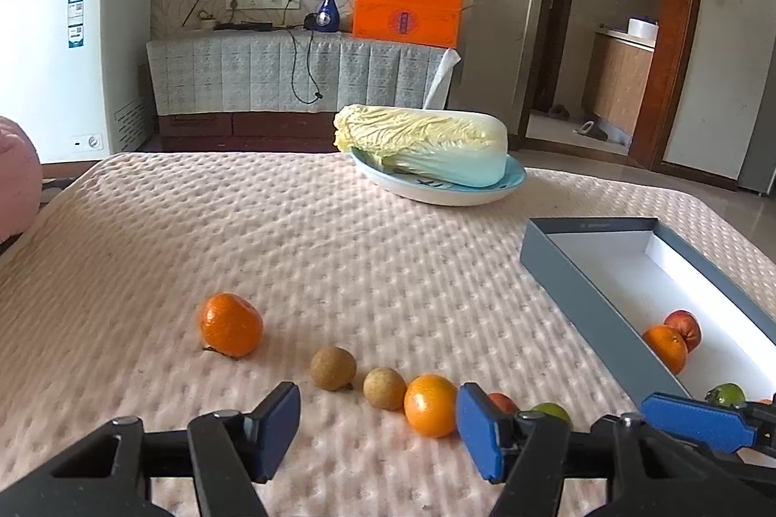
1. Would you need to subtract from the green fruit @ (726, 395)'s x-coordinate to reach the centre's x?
Yes
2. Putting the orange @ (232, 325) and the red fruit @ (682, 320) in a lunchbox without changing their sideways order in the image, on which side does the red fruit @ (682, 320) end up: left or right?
Right
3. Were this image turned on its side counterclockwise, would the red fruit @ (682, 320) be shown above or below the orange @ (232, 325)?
Above
